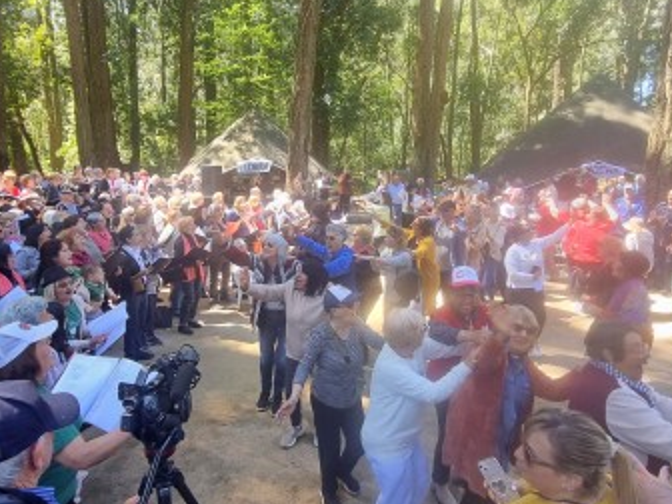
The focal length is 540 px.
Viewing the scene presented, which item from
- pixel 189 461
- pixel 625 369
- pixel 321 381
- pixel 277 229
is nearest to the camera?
pixel 625 369

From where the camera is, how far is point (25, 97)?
28.0 m

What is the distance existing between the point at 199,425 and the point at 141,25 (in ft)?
89.0

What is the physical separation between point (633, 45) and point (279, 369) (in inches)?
1220

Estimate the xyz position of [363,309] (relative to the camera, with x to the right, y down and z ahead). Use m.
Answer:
(0.34, 0.69, 6.69)

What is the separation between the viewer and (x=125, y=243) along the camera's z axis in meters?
7.19

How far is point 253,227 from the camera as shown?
9836 mm

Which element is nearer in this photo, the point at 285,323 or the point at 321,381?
the point at 321,381

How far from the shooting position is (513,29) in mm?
32109

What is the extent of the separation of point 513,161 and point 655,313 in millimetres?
15340

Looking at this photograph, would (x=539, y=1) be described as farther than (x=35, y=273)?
Yes

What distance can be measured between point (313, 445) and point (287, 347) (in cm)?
95

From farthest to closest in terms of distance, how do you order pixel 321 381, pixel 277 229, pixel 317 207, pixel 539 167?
1. pixel 539 167
2. pixel 277 229
3. pixel 317 207
4. pixel 321 381

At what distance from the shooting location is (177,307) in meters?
8.12

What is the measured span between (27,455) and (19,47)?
30.1 meters

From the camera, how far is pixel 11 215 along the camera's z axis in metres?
6.45

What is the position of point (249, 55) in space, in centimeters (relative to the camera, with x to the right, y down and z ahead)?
(-415, -946, 2558)

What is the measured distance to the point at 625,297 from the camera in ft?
15.7

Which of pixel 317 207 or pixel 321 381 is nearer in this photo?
pixel 321 381

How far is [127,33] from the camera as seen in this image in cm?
2790

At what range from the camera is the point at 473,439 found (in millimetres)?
3262

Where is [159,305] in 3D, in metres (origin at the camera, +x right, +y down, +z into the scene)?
(-2.76, 0.81, 8.50)

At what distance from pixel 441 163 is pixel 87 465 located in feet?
114
